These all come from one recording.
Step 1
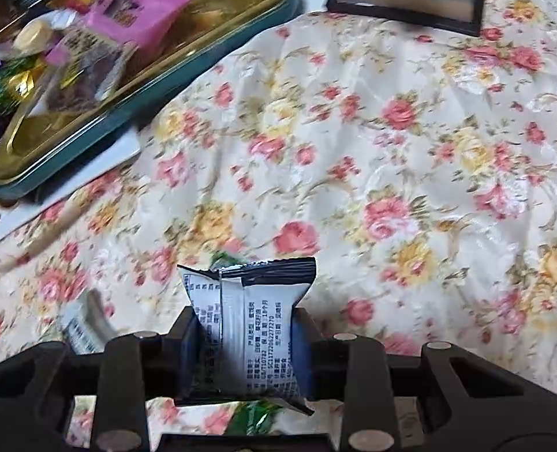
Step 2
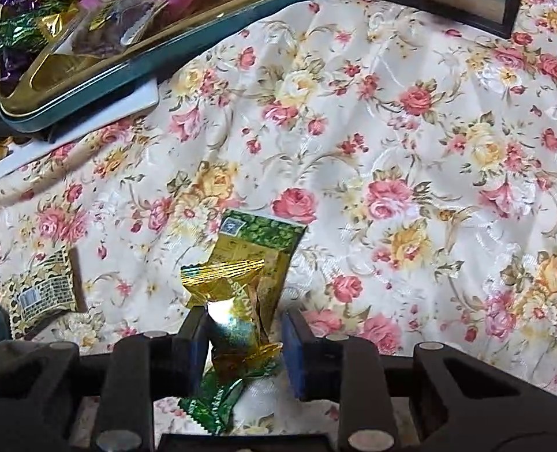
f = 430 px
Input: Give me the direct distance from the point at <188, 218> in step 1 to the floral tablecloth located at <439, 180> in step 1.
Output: Straight line: 16.3 centimetres.
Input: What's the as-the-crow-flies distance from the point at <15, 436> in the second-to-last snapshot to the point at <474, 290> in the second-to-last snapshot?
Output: Looks like 22.8 centimetres.
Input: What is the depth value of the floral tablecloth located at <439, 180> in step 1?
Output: 24.8 centimetres, roughly.
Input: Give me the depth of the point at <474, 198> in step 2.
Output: Approximately 22.9 centimetres.
